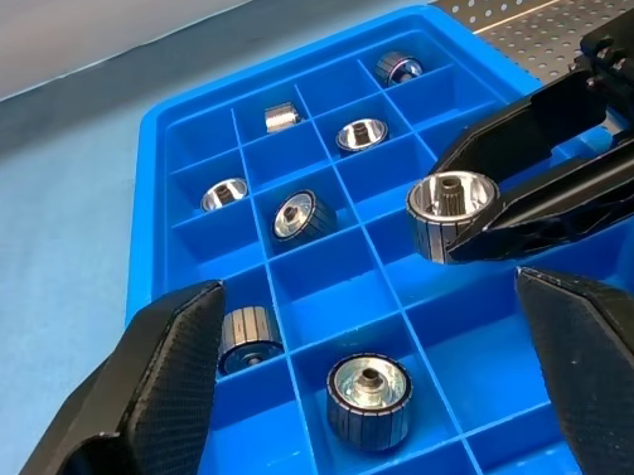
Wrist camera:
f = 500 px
### Work out how far the surface at (271, 102) is from the camera's viewpoint. Answer in a sentence.
It's roughly 35.9 centimeters from the lens.

### Along the viewing direction, how far away is the surface at (0, 413)? Answer in a sentence.
That's 30.3 centimeters.

### How far is it from the surface at (271, 102) over to the surface at (587, 107)? Tell me briefly.
Close to 22.5 centimeters.

### How far is the surface at (587, 107) from me, looking through this camera? Answer in a sentence.
The depth is 18.9 centimeters.

### Estimate the real-world distance between the surface at (0, 413) and the surface at (362, 294). Tell me briefly.
Approximately 23.3 centimeters.

### is the surface at (362, 294) closer than 34 centimeters to the camera
True or false?
True

### What is the depth value of the surface at (349, 236)? Tell me briefly.
Roughly 25.1 centimeters.

